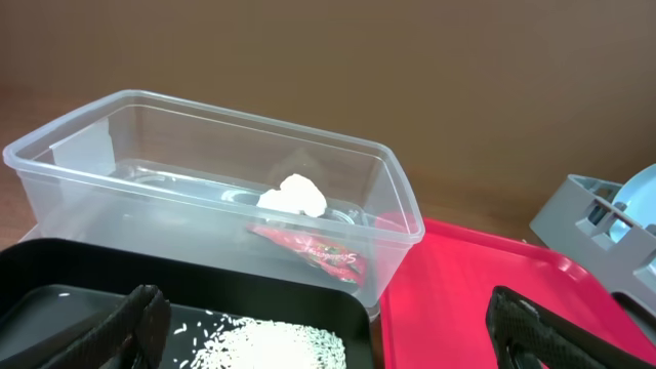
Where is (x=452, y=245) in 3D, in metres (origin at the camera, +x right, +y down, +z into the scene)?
(0.164, 0.080, 0.445)

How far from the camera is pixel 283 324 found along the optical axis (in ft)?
0.916

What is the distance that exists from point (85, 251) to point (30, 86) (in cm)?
48.6

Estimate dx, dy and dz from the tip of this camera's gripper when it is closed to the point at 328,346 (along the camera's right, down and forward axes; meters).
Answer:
(0.000, 0.098, 0.175)

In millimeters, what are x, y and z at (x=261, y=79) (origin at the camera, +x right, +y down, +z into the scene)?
(-113, -178, 557)

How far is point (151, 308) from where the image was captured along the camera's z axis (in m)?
0.087

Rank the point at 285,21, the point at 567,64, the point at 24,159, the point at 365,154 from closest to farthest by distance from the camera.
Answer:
the point at 24,159
the point at 365,154
the point at 285,21
the point at 567,64

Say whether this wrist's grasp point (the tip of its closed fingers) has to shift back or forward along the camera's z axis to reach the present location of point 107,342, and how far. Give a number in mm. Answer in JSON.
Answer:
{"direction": "back", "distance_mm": 25}

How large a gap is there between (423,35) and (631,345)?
47.8 centimetres

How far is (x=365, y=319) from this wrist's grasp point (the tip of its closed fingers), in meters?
0.177

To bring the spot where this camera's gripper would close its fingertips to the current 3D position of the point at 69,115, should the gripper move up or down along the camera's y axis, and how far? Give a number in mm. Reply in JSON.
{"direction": "up", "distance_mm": 95}

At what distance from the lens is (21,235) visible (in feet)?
0.997

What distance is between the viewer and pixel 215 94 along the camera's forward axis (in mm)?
569

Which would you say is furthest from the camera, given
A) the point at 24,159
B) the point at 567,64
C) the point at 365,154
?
the point at 567,64

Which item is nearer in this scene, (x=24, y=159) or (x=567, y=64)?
(x=24, y=159)

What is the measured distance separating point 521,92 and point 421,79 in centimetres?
18.0

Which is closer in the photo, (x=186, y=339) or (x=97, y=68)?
(x=186, y=339)

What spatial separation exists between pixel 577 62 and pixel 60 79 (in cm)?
86.5

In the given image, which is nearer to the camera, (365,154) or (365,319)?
(365,319)

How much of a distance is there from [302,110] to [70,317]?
436mm

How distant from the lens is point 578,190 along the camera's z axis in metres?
0.483

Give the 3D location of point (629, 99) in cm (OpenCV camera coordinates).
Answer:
(53.7, -15.3, 58.9)

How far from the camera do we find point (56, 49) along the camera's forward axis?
526 millimetres

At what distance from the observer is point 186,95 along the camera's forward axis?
570mm

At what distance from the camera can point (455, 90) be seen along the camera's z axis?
572mm

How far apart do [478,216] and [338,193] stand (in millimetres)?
253

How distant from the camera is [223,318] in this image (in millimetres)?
272
